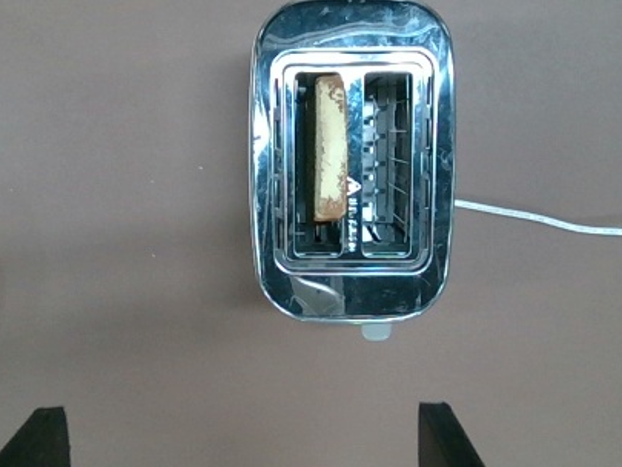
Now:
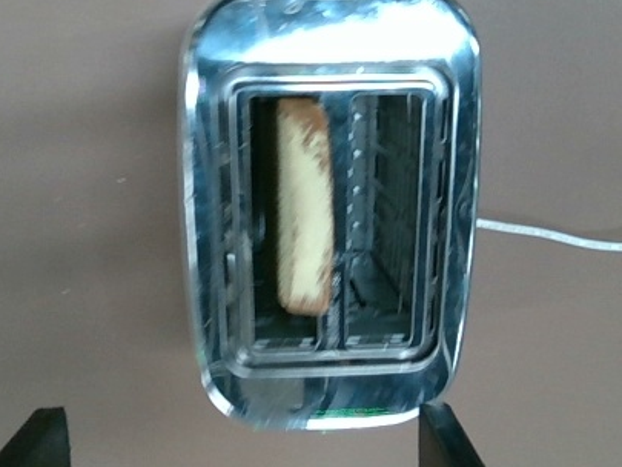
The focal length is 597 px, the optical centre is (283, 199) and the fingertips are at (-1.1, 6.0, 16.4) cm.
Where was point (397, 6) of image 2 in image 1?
[393, 14]
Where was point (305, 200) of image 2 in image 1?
[329, 129]
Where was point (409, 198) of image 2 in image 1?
[408, 151]
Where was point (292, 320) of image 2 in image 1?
[323, 237]
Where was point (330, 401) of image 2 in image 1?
[350, 300]
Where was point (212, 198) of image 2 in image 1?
[269, 141]
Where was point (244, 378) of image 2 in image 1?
[288, 274]
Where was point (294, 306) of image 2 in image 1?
[322, 207]
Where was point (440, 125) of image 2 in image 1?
[426, 94]
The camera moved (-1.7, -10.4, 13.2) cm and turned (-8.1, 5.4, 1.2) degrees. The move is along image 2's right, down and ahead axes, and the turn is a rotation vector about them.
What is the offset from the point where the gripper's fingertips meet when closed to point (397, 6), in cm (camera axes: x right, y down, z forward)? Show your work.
Same point in image 1: (393, 14)
Lens distortion: small
Corrected for the turn = (393, 14) rotated by (8.1, -5.4, -1.2) degrees = (335, -82)
Parallax in y = -82 - 6 = -88 px
Pixels from centre = -82 - 199 = -281 px
Depth = (focal length * move down - pixels from centre * move ahead) / parallax = (597 * (-10.4) - (-281) * 13.2) / (-88) = (-6208.8 - (-3709.2)) / (-88) = -2499.6 / (-88) = 28.4 cm
Right of the camera = (x - centre x) * depth / focal length = (397 - 283) * 28.4 / 597 = 5.4 cm
Down from the camera = (y - centre y) * depth / focal length = (6 - 199) * 28.4 / 597 = -9.2 cm
From the fingertips = (right, down, depth) - fingertips = (5.4, -9.2, 28.4) - (-1.1, 6.0, 16.4) = (6.5, -15.2, 12.0) cm
Would the fingertips close on that exact spot? no
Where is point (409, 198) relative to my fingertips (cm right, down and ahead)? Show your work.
Same point in image 1: (408, 151)
Lens distortion: small
Corrected for the turn = (408, 151) rotated by (8.1, -5.4, -1.2) degrees = (350, 64)
Parallax in y = 64 - 198 = -134 px
Pixels from centre = 64 - 199 = -135 px
Depth = (focal length * move down - pixels from centre * move ahead) / parallax = (597 * (-10.4) - (-135) * 13.2) / (-134) = (-6208.8 - (-1782)) / (-134) = -4426.8 / (-134) = 33.0 cm
Right of the camera = (x - centre x) * depth / focal length = (409 - 283) * 33.0 / 597 = 7.0 cm
Down from the camera = (y - centre y) * depth / focal length = (198 - 199) * 33.0 / 597 = -0.1 cm
From the fingertips = (right, down, depth) - fingertips = (7.0, -0.1, 33.0) - (-1.1, 6.0, 16.4) = (8.1, -6.1, 16.6) cm
Would the fingertips close on that exact spot? no
